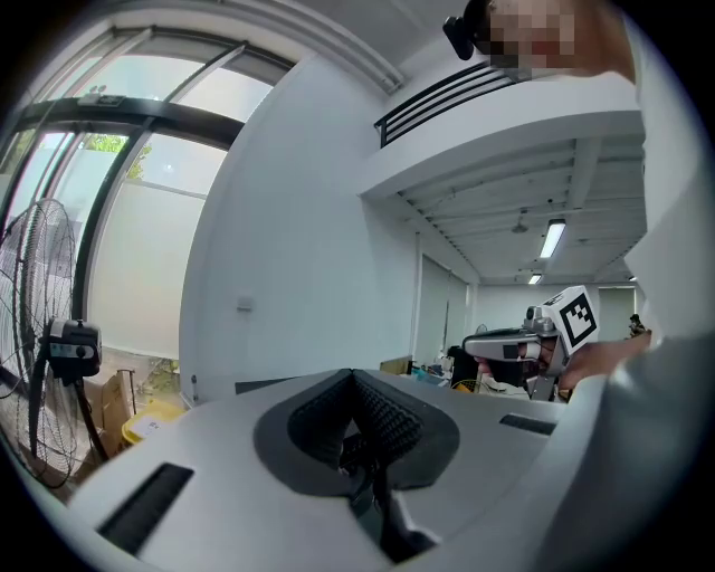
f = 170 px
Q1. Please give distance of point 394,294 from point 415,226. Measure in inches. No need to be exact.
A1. 41 inches.

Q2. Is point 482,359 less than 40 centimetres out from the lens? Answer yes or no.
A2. Yes.

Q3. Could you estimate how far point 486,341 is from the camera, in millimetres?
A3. 206 millimetres.

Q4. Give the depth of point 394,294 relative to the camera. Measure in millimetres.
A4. 1886 millimetres.

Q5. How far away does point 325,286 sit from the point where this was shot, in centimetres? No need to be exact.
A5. 127 centimetres.

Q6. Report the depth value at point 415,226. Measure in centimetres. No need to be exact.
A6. 219 centimetres.

